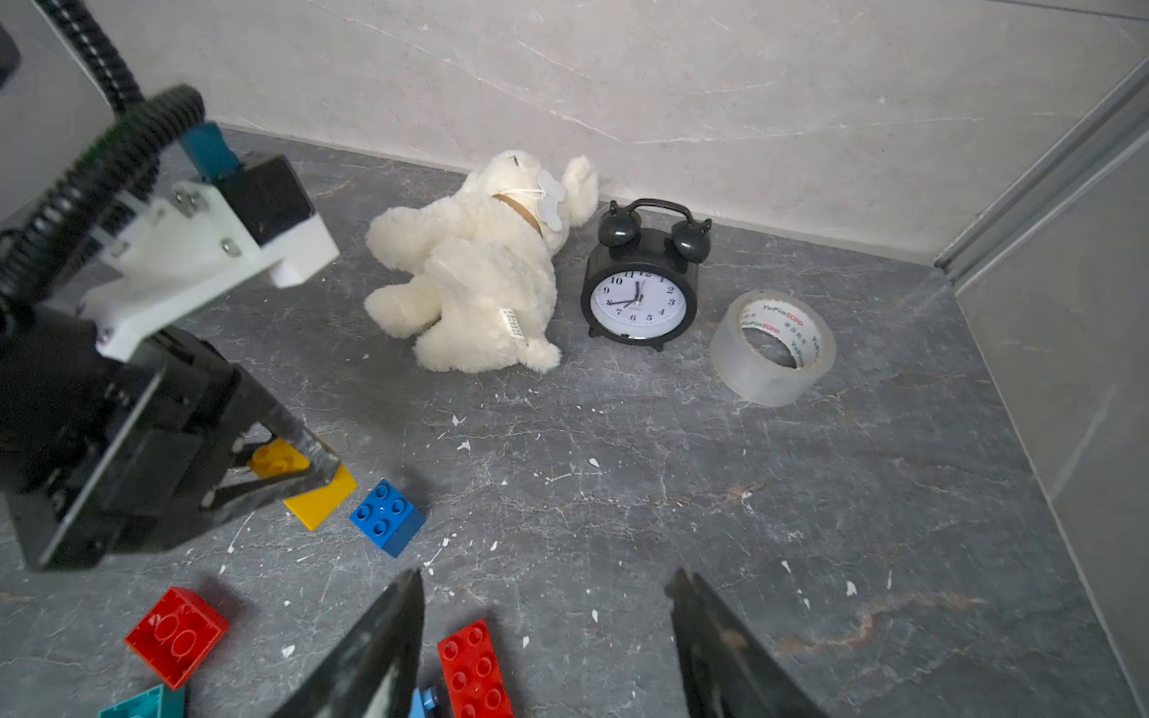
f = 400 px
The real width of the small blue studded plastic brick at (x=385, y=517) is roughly 4.1 centimetres.
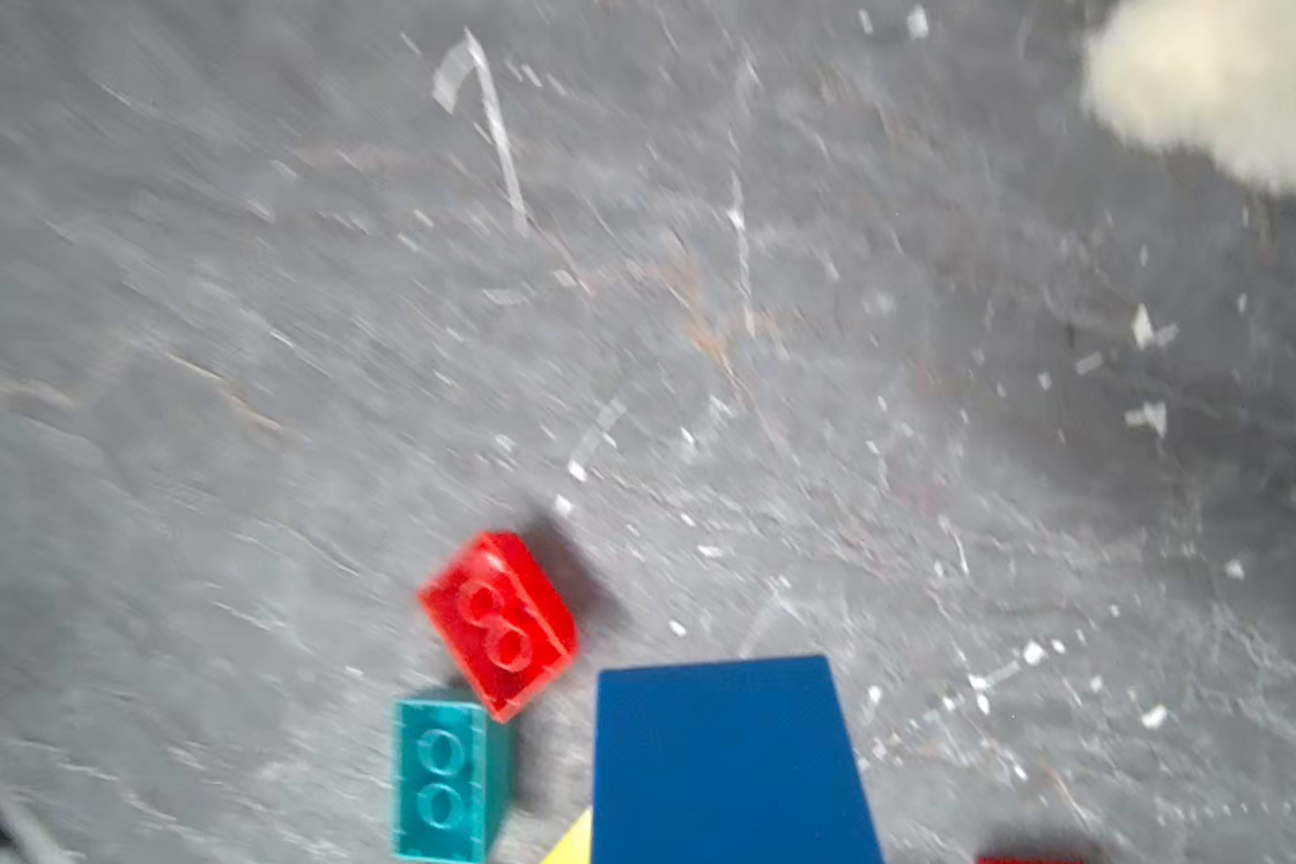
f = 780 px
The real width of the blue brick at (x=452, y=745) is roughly 3.7 centimetres.
